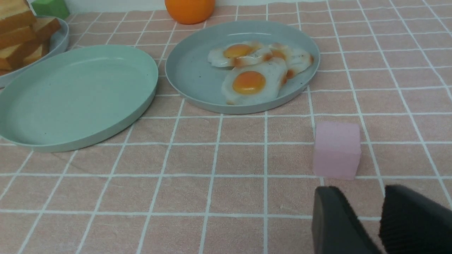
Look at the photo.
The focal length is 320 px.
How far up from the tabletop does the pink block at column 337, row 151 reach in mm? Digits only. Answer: 35
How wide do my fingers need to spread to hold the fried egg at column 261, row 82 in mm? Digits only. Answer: 74
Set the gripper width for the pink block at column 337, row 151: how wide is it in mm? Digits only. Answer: 35
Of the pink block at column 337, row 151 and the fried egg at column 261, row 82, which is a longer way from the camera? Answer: fried egg
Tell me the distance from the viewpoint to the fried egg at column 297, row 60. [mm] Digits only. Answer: 382
